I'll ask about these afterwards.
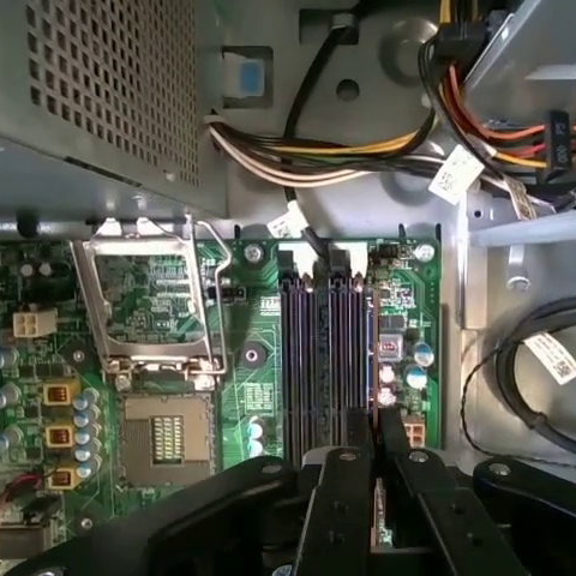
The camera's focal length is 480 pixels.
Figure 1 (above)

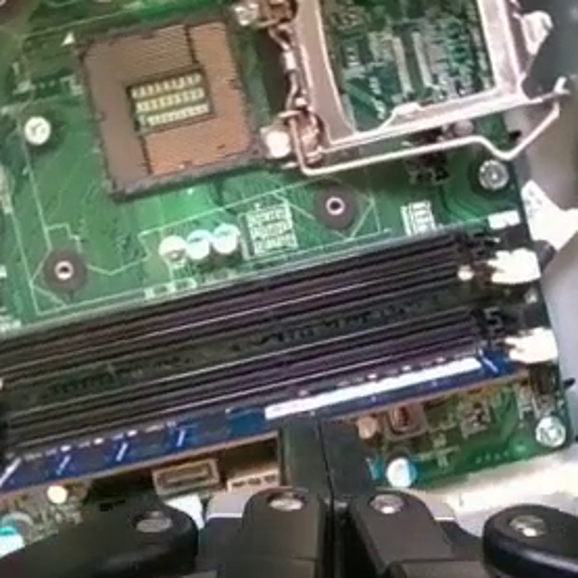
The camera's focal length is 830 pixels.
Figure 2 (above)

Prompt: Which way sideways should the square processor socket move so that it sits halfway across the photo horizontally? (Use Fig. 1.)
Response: right

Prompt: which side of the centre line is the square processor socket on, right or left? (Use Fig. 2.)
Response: left

